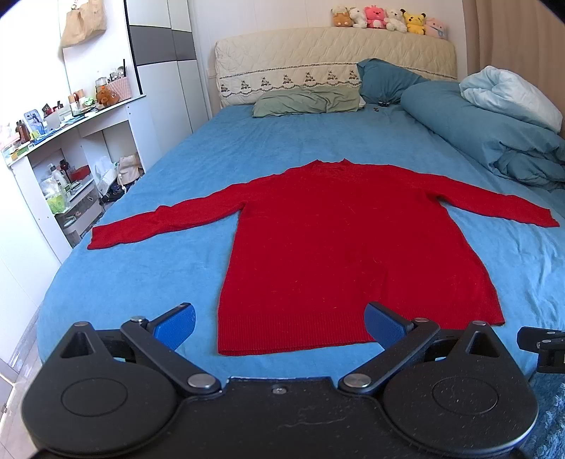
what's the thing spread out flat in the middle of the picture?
it's a red long-sleeved sweater.
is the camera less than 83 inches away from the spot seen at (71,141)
Yes.
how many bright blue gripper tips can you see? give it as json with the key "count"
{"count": 2}
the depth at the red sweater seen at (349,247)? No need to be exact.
17 inches.
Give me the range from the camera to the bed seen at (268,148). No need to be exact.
35 inches.
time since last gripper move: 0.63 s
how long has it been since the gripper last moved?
0.63 s
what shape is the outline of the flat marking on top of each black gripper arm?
round, like an oval
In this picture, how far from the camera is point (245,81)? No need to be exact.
63 inches.
